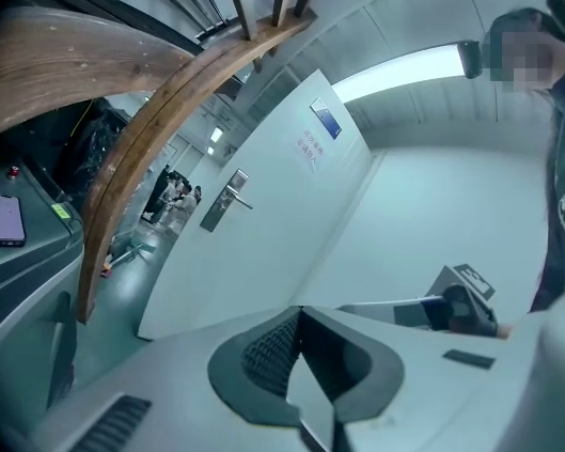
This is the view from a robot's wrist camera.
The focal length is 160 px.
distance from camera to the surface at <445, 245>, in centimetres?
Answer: 64.2 cm
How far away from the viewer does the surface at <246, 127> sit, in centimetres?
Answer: 306.4 cm
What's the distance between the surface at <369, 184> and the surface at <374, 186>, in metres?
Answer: 0.057 m
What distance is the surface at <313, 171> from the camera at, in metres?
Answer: 0.996 m
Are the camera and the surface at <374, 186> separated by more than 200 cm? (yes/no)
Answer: no
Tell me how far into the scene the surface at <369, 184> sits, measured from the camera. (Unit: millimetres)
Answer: 1198 mm
